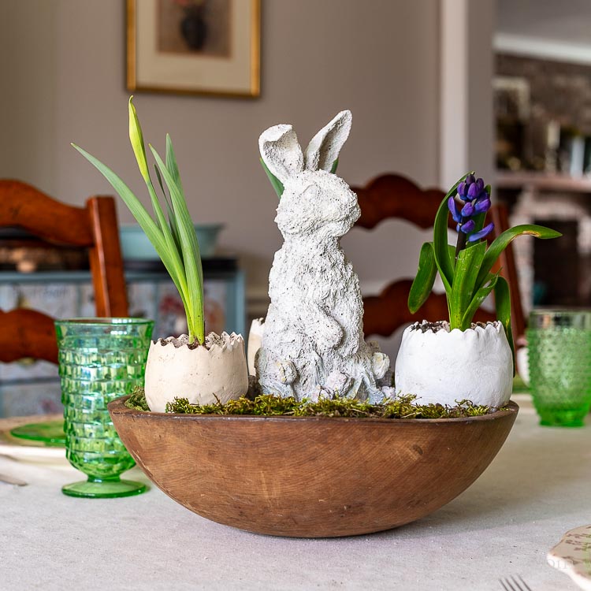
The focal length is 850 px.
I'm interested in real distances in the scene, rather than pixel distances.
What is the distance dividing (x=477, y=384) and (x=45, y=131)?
7.52 ft

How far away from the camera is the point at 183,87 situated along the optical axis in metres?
2.79

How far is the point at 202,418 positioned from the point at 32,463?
41 centimetres

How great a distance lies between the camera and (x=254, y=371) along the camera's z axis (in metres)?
0.67

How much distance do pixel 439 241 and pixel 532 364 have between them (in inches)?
18.0

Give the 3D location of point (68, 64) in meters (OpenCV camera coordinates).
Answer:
(-0.71, -0.72, 2.64)

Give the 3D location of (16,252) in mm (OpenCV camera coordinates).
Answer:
(-772, -119, 2348)

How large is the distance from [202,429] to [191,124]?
2.38 meters

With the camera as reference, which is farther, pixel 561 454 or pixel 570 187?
pixel 570 187

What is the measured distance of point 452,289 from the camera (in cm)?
64

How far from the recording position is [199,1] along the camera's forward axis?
9.21ft

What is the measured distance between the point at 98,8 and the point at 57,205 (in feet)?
5.41

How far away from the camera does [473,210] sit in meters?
0.63

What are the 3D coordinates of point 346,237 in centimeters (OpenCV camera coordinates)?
(18, -21, 305)

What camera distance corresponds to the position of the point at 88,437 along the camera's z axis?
0.75 m

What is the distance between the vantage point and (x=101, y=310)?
1219mm

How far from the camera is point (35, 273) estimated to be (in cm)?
227

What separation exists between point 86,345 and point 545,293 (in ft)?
23.1

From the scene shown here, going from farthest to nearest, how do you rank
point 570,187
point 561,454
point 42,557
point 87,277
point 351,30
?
point 570,187 → point 351,30 → point 87,277 → point 561,454 → point 42,557

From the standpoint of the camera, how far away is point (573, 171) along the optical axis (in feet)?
24.5

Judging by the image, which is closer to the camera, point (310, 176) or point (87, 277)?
point (310, 176)

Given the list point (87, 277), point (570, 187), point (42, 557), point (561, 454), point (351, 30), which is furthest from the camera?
point (570, 187)

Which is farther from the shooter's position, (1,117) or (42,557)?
(1,117)
